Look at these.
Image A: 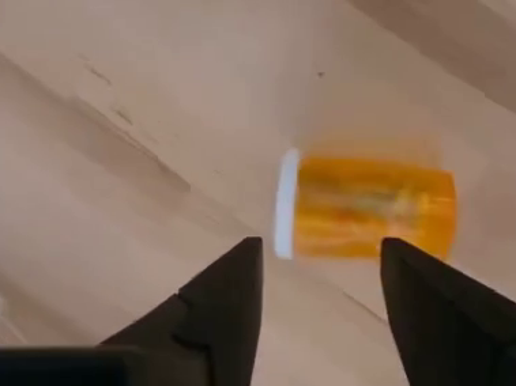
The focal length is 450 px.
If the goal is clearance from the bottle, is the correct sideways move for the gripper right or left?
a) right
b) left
b
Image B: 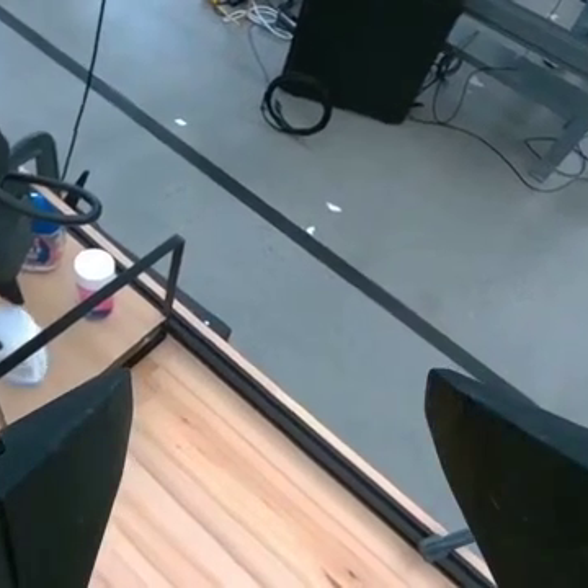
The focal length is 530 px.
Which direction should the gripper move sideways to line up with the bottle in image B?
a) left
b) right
a
